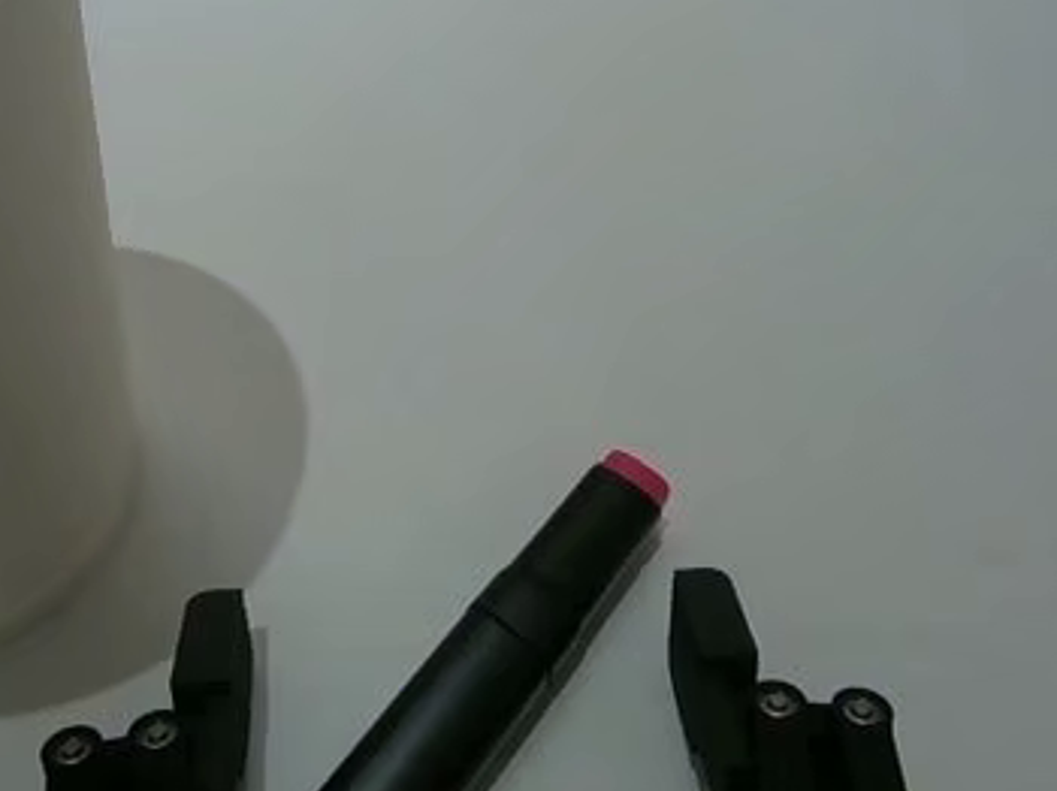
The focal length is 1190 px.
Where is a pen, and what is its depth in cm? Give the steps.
Position in the image: (403, 789)
Opposite edges: (414, 673), (507, 750)
Size in the image = sqrt((507 - 414)^2 + (750 - 673)^2) = 121 px
Physical size ≈ 2.0 cm
Depth = focal length * physical size / size in the image = 1190 * 2.0 / 121 = 19.7 cm
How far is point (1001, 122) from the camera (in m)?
0.28
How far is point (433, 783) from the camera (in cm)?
18.5
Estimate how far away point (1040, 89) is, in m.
0.28
